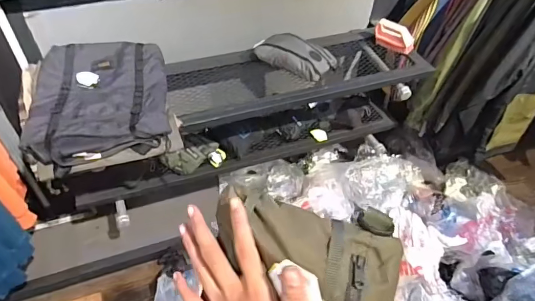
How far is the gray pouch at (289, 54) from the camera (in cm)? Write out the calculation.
Edges: (261, 40), (330, 69)
Actual size ~ 24.7 cm
Apparent size = sqrt((330 - 261)**2 + (69 - 40)**2) = 75 px
Focal length ~ 390 px
Depth = focal length * actual size / apparent size = 390 * 24.7 / 75 = 128.4 cm
